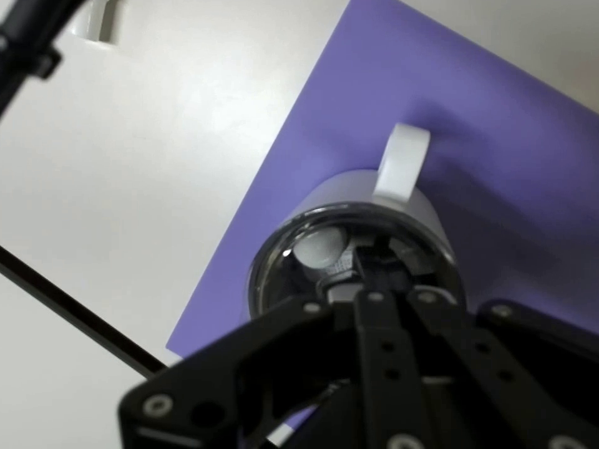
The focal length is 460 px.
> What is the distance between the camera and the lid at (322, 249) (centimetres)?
Around 18.2 cm.
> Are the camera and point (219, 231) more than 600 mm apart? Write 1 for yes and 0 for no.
0
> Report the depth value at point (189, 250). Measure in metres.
Depth: 0.296 m.
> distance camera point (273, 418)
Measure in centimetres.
Its depth is about 11.0 cm.
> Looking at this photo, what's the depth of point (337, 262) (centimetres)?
Its depth is about 18.5 cm.
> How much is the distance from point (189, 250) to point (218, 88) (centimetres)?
They're about 10.4 cm apart.
